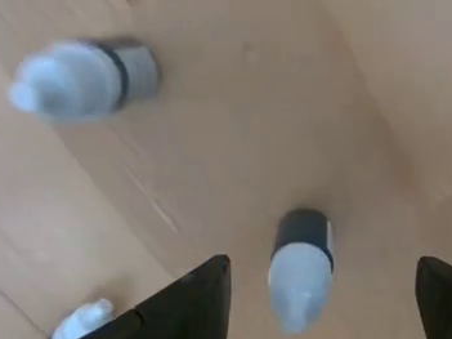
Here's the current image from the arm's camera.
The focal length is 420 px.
Which way must you shift to be aligned with the small white-capped bottle at (92, 315): left or right? Answer in JSON.
Answer: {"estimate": "left"}
How far do the arm's fingertips sit from the white cap at (300, 276) in centimeters? Answer in JSON.
Answer: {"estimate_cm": 0.9}
Depth of the small white-capped bottle at (92, 315) from the viewer in centimeters? Answer in JSON.
Answer: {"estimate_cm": 15.1}
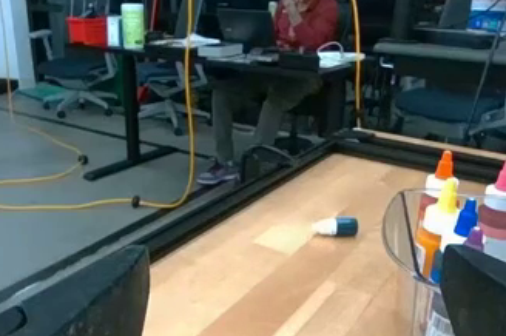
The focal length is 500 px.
Which way must you shift to be aligned with the small bottle at (337, 225): left or right? Answer in JSON.
Answer: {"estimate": "right"}
Depth of the small bottle at (337, 225) from the viewer in centimeters? Answer in JSON.
Answer: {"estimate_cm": 54.6}
